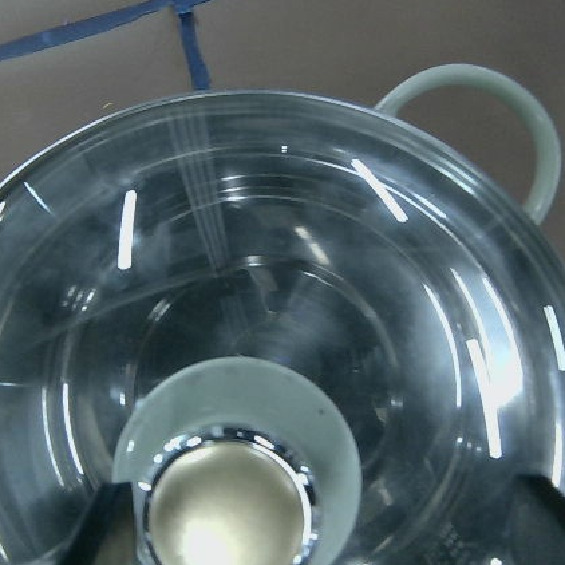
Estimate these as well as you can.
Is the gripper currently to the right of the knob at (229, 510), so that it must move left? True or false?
True.

